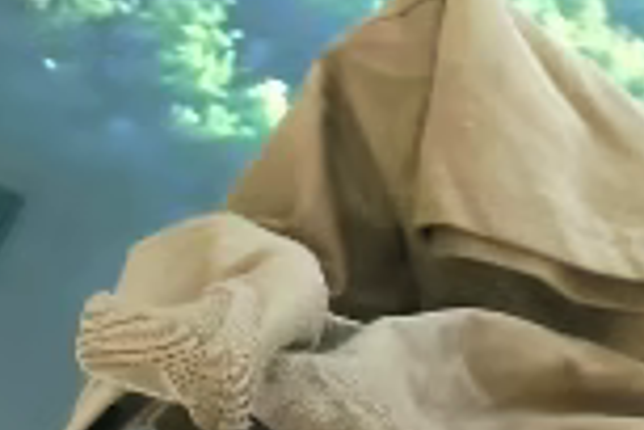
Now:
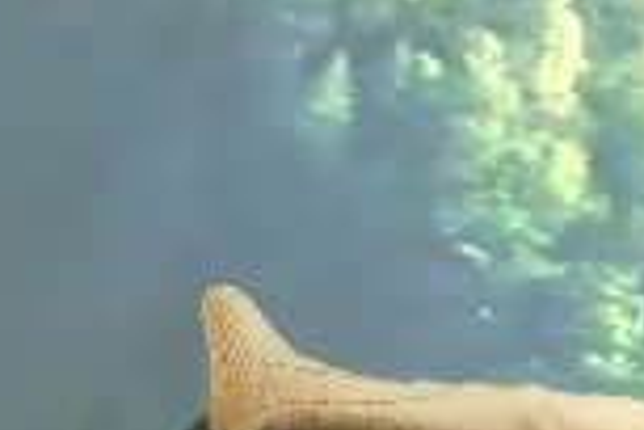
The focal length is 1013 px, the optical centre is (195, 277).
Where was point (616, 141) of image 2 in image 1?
out of view
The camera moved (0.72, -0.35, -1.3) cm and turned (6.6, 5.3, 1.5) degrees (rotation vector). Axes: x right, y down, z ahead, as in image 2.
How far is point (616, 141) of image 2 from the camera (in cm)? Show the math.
Match in image 1: out of view, so can't triangulate
Depth ≈ 39.9 cm
